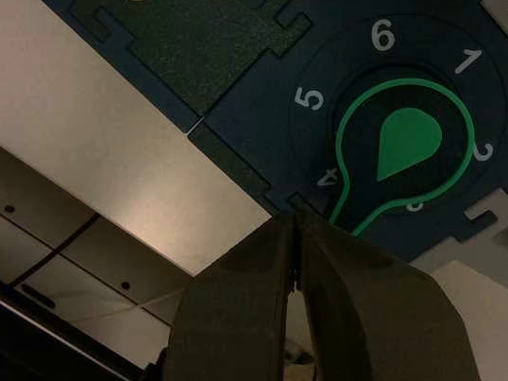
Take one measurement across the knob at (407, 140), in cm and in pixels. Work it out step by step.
Actual size ~ 4.1 cm
Edge pixels: (339, 171), (469, 114)
Apparent size = sqrt((469 - 339)**2 + (171 - 114)**2) = 142 px
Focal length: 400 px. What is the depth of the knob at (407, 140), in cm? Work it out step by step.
Distance = focal length * actual size / apparent size = 400 * 4.1 / 142 = 11.5 cm
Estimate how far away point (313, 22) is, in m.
0.133
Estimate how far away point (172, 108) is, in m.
0.154
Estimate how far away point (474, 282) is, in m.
0.259
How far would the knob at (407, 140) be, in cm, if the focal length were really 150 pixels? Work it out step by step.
Distance = focal length * actual size / apparent size = 150 * 4.1 / 142 = 4.3 cm
